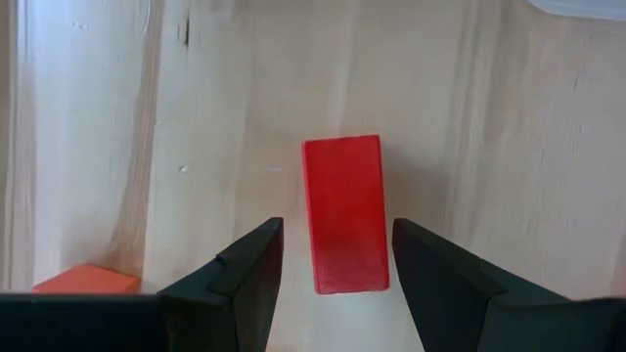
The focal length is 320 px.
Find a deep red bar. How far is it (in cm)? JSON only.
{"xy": [342, 213], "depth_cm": 11.9}
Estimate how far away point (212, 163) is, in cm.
15.2
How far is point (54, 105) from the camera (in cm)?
15.3
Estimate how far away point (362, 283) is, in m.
0.120
